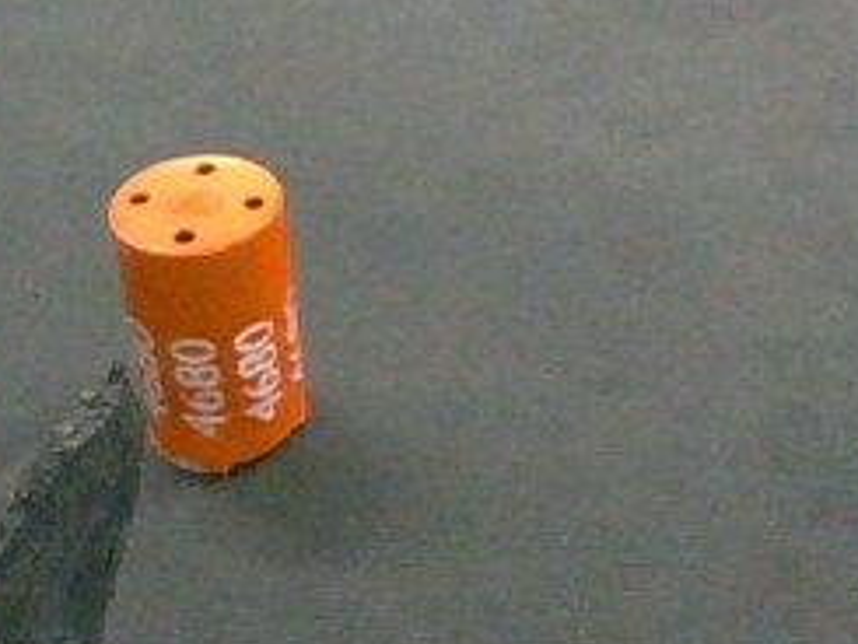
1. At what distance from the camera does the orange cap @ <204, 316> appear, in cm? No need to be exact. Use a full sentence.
From where the picture was taken, the orange cap @ <204, 316> is about 36 centimeters away.
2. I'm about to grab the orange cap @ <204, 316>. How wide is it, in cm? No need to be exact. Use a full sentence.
To fit around the orange cap @ <204, 316>, the fingers should spread 4 centimeters.
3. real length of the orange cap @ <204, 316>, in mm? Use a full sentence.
The estimate for the length of the orange cap @ <204, 316> is 88 millimeters.
